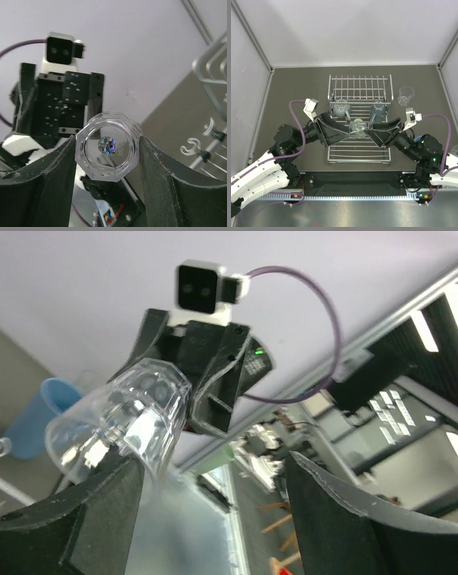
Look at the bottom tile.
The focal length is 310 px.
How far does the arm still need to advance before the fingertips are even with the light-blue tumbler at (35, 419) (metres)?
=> 0.209 m
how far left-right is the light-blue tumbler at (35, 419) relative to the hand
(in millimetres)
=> left by 266 mm
